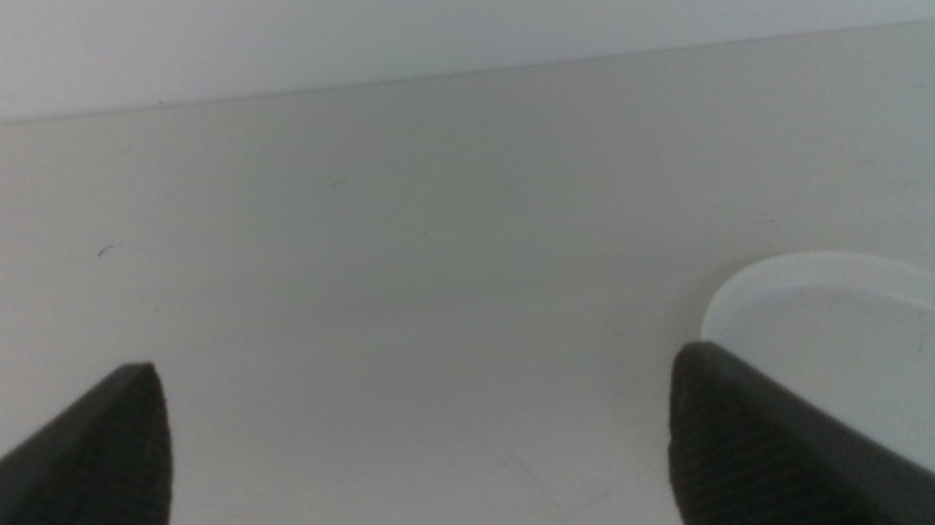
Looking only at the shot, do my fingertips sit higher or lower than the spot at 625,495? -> higher
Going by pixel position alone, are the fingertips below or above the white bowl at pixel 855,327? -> below
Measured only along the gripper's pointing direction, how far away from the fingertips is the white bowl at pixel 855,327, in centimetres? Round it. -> roughly 32 centimetres
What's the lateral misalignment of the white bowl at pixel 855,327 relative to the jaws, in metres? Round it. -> 0.26 metres to the right
